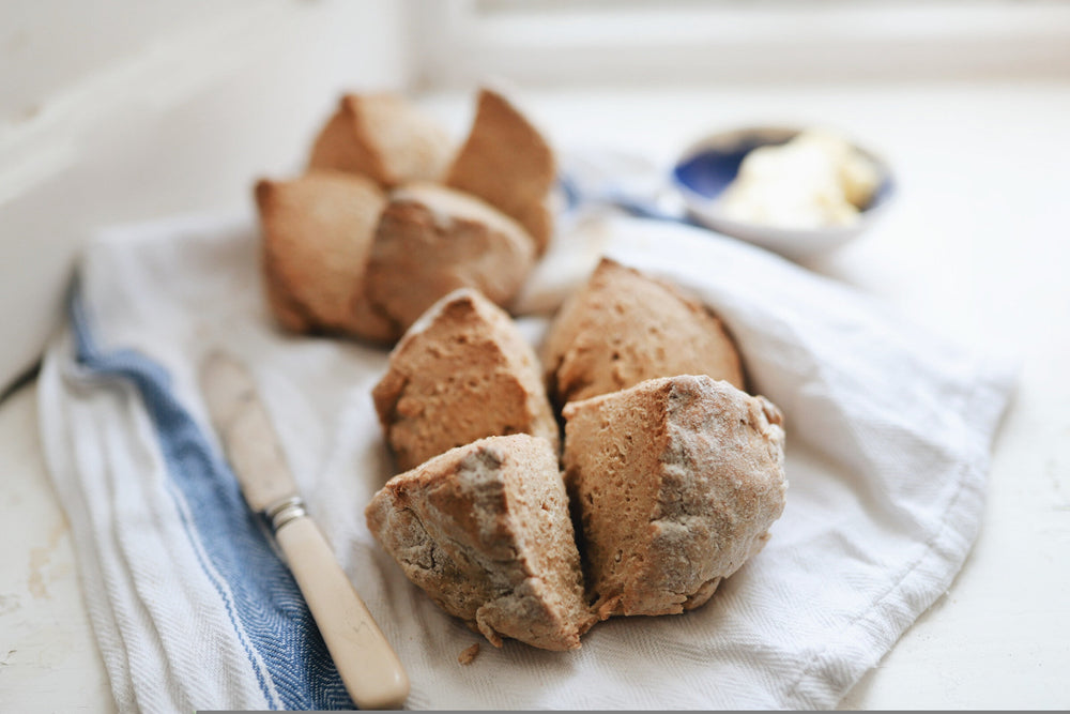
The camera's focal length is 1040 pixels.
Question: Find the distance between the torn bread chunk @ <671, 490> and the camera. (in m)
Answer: around 0.340 meters

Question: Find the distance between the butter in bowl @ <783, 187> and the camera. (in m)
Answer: around 0.512 meters

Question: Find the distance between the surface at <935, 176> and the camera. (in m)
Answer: around 0.591 meters

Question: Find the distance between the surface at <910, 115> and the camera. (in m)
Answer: around 0.661 meters

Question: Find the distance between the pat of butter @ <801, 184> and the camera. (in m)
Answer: around 0.512 meters

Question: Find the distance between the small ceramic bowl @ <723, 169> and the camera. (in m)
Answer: around 0.569 meters

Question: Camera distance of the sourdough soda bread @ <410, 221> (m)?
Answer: around 0.435 meters

